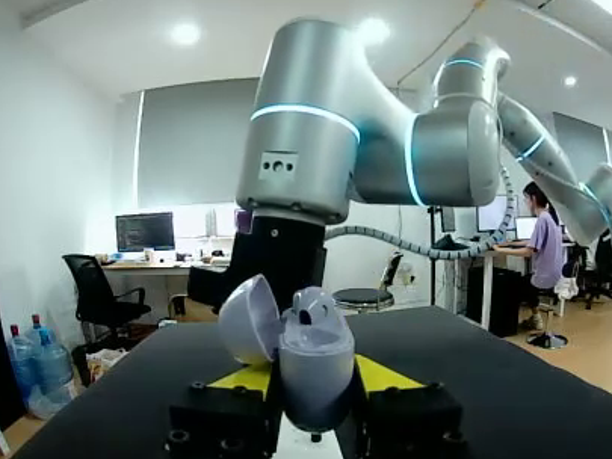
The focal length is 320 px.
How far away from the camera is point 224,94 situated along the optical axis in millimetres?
2788

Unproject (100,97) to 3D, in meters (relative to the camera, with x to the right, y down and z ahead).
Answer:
(-2.009, -1.300, 2.438)

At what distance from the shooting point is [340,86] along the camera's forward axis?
0.791 ft

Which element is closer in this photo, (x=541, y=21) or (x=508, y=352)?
(x=508, y=352)

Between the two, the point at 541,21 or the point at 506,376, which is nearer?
the point at 506,376

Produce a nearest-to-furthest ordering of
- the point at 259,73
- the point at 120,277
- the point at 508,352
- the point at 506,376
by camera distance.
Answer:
the point at 506,376 < the point at 508,352 < the point at 120,277 < the point at 259,73

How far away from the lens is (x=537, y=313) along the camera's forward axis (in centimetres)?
206.3

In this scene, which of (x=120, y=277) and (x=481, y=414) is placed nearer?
(x=481, y=414)

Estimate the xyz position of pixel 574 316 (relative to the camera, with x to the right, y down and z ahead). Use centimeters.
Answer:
(246.8, 78.2, 206.4)

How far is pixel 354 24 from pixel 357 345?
2284 millimetres

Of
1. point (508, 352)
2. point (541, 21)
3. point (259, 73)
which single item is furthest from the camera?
point (259, 73)

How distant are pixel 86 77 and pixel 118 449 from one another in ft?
10.319

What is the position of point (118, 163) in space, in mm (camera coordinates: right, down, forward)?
(-1881, -669, 2753)

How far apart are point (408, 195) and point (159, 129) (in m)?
3.048

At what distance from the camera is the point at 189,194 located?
108.11 inches

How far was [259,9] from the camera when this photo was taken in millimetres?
1797

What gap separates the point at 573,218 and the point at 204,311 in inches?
52.34

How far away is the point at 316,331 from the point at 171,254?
8.424 ft

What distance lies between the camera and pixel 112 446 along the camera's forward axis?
0.745 ft

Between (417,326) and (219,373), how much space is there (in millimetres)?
393

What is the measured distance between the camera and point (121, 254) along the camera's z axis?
242.4 cm

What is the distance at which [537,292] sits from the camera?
6.441ft

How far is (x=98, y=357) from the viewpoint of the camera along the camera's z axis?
4.505ft
